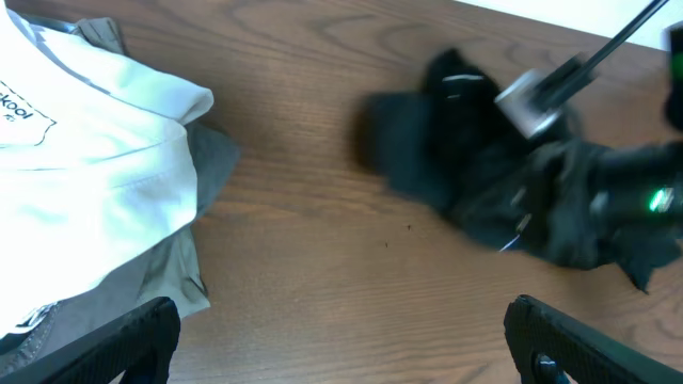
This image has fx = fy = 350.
Question: How far must the arm move sideways so the gripper is aligned with the white garment at [98, 176], in m?
Answer: left: 0.137

Question: How far past the fingertips, in the pointing direction, is the white garment at [98, 176], in m?
Answer: 0.106

